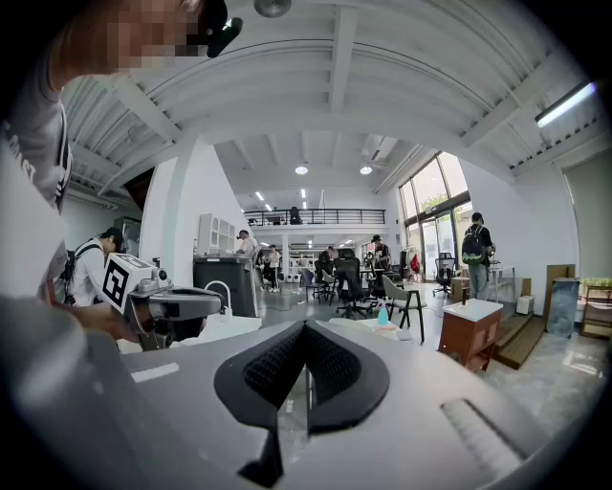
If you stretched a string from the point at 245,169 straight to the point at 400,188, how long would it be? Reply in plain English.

The distance is about 8.0 m.

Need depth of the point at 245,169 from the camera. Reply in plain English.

Looks like 6.8 m.

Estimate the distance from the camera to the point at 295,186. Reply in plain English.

Around 7.0 m.

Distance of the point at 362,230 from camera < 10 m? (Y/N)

Y.

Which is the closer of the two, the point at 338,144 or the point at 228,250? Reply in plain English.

The point at 228,250 is closer.

